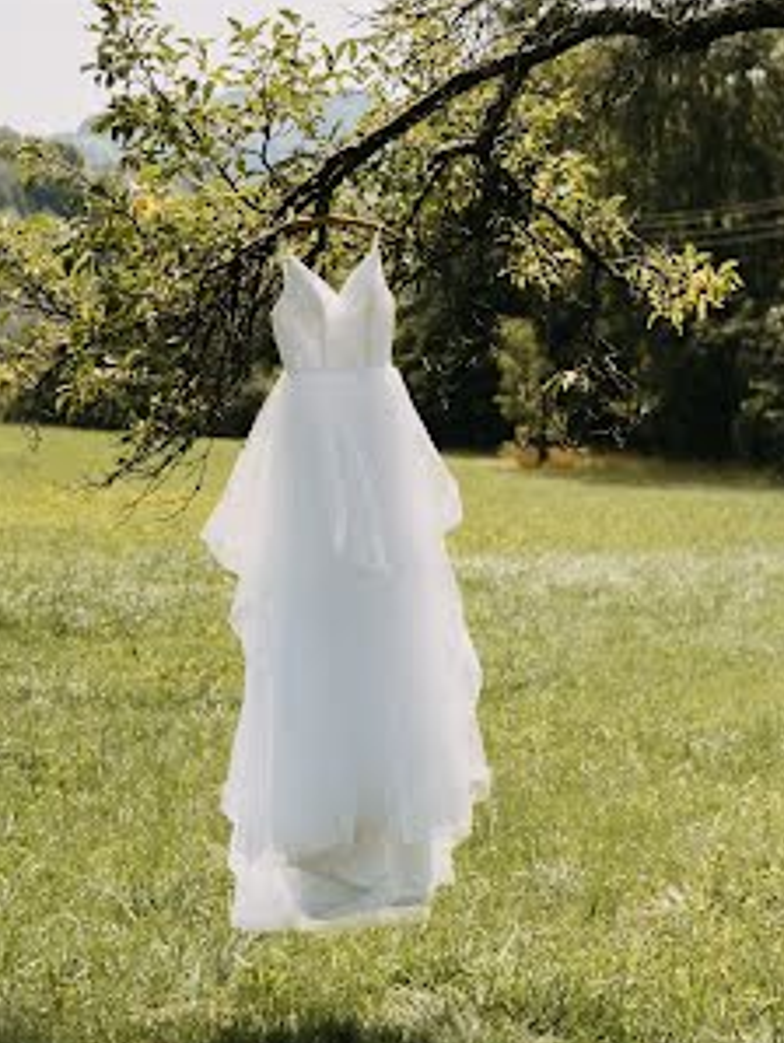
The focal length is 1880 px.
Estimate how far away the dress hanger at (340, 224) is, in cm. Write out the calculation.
Edge pixels: (284, 220), (396, 228)
Real size ≈ 35.2 cm
Apparent size = √((396 - 284)² + (228 - 220)²) = 112 px
Distance from the camera = focal length · real size / apparent size = 1880 · 35.2 / 112 = 590.9 cm
